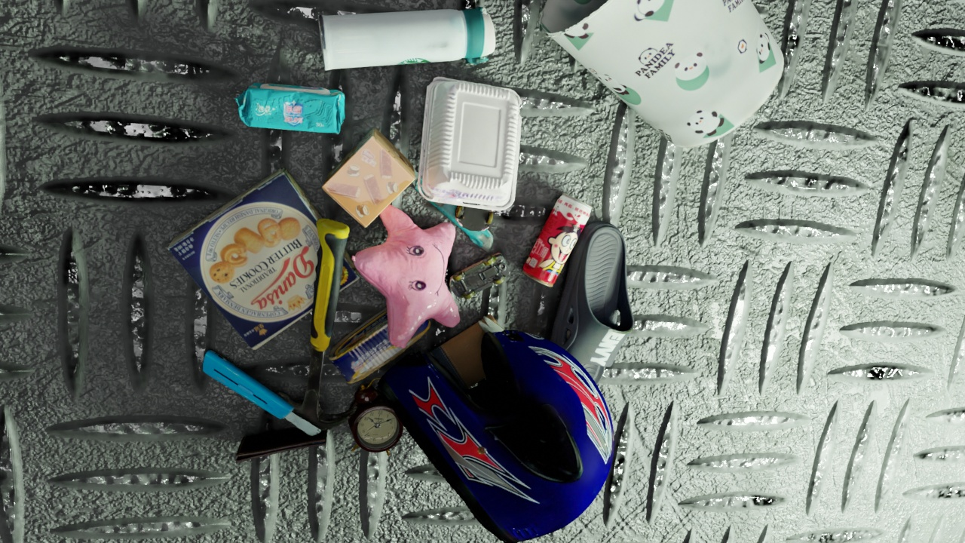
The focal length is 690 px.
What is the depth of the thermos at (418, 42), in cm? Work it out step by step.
Edge pixels: (321, 42), (495, 34)
Actual size across the view ≈ 22.5 cm
Size in pixels = √((495 - 321)² + (42 - 34)²) = 174 px
Depth = focal length × actual size / size in pixels = 690 × 22.5 / 174 = 89.2 cm
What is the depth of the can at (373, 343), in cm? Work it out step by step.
Edge pixels: (344, 378), (428, 320)
Actual size across the view ≈ 14.6 cm
Size in pixels = √((428 - 344)² + (378 - 320)²) = 102 px
Depth = focal length × actual size / size in pixels = 690 × 14.6 / 102 = 98.8 cm
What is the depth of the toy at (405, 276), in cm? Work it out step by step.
Edge pixels: (398, 208), (399, 348)
Actual size across the view ≈ 18.8 cm
Size in pixels = √((399 - 398)² + (348 - 208)²) = 140 px
Depth = focal length × actual size / size in pixels = 690 × 18.8 / 140 = 92.7 cm
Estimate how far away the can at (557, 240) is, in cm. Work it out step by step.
Edge pixels: (577, 200), (536, 281)
Actual size across the view ≈ 13.4 cm
Size in pixels = √((577 - 536)² + (281 - 200)²) = 91 px
Depth = focal length × actual size / size in pixels = 690 × 13.4 / 91 = 101.6 cm
